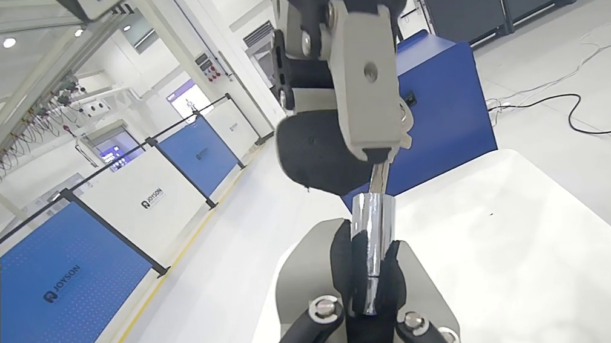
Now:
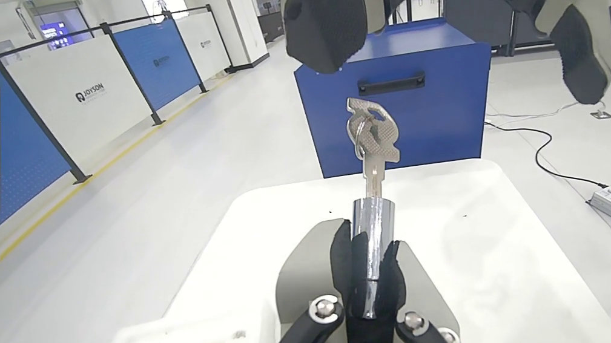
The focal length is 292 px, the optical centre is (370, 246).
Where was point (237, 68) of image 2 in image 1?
[264, 138]
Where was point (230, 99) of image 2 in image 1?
[265, 166]
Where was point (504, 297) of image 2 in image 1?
[548, 289]
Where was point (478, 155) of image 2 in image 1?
[494, 147]
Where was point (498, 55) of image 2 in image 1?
[499, 36]
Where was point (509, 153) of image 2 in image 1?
[539, 128]
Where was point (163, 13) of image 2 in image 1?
[194, 113]
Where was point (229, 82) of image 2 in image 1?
[262, 152]
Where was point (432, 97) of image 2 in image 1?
[428, 110]
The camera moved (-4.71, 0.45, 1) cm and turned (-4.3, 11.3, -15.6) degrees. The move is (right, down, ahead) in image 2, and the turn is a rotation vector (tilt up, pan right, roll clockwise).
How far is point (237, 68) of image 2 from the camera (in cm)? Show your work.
Same point in image 1: (264, 138)
Lens distortion: too large to triangulate
Depth ≈ 551.8 cm
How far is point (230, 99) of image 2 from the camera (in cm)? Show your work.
Same point in image 1: (265, 166)
Lens distortion: small
Without the rotation = (265, 166) rotated by (4.3, -11.3, 15.6) degrees = (223, 96)
Shift in x = 223 - 230 = -7 px, too small to triangulate
Depth ≈ 391.6 cm
